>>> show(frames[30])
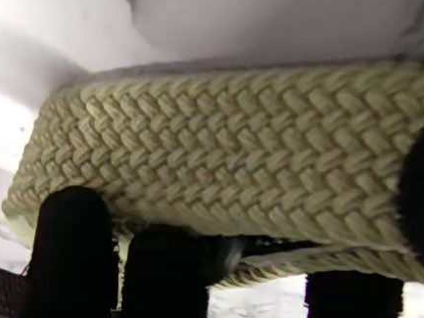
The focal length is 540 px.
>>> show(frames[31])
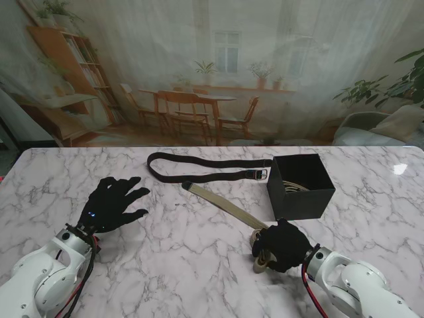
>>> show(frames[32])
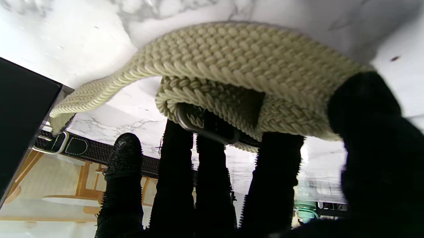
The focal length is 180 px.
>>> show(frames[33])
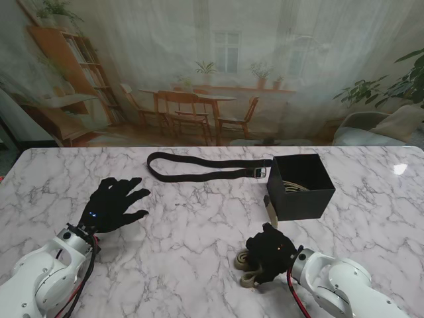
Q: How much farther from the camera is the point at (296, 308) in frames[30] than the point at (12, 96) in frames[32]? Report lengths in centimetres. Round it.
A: 22 cm.
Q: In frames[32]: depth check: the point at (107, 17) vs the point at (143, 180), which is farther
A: The point at (143, 180).
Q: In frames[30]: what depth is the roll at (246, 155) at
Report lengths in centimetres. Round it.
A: 10 cm.
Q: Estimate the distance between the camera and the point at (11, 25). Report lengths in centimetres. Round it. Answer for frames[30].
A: 11 cm.
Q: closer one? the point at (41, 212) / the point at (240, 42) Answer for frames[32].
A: The point at (240, 42).
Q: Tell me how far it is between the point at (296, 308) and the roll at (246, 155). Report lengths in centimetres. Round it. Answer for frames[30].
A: 27 cm.
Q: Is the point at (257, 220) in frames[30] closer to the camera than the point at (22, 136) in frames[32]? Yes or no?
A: Yes.
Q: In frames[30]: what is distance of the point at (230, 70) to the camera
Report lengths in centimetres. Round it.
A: 12 cm.
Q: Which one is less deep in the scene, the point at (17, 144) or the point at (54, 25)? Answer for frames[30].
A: The point at (54, 25).
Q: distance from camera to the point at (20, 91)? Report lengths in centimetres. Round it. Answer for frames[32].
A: 13 cm.
